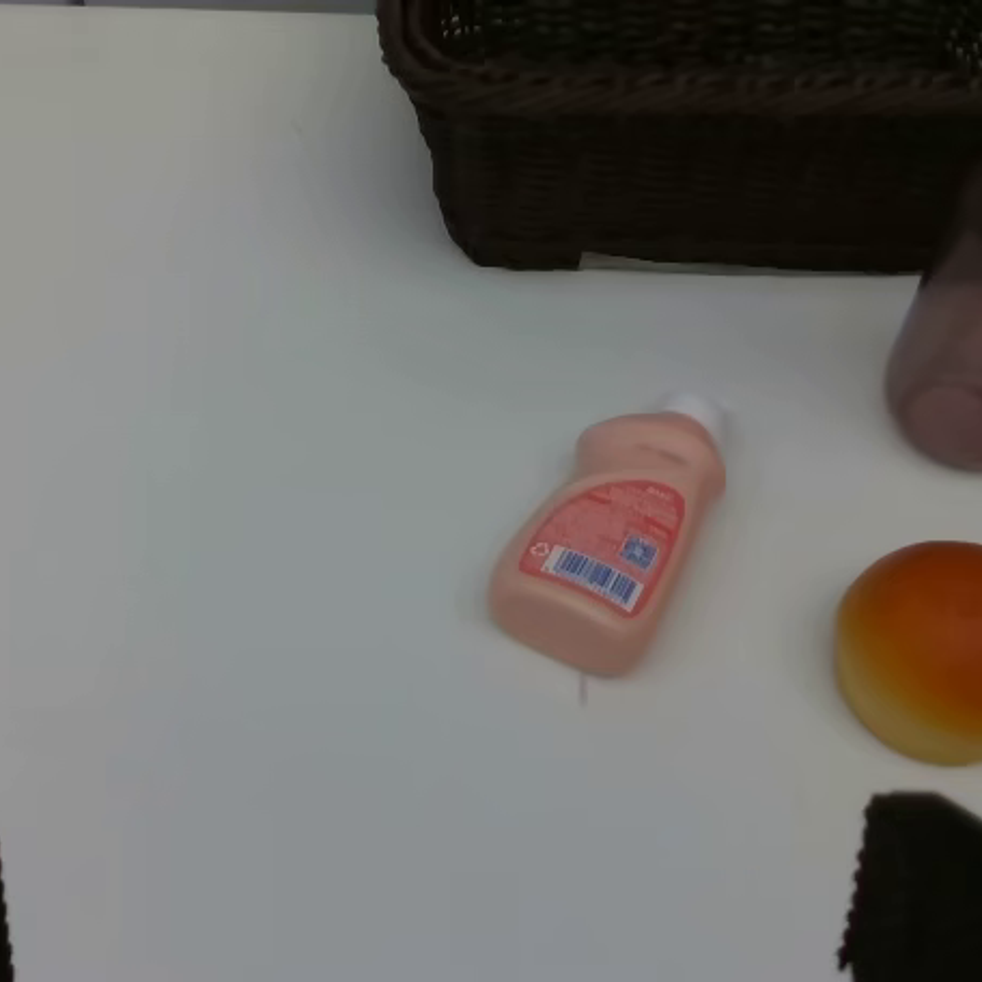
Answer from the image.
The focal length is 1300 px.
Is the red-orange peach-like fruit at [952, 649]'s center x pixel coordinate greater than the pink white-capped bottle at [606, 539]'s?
yes
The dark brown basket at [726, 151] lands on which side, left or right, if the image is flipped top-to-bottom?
right
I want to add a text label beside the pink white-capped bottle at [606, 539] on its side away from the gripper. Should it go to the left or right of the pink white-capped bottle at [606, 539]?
right
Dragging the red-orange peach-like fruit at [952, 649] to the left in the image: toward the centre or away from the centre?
toward the centre
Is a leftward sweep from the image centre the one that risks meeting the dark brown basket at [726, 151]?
no
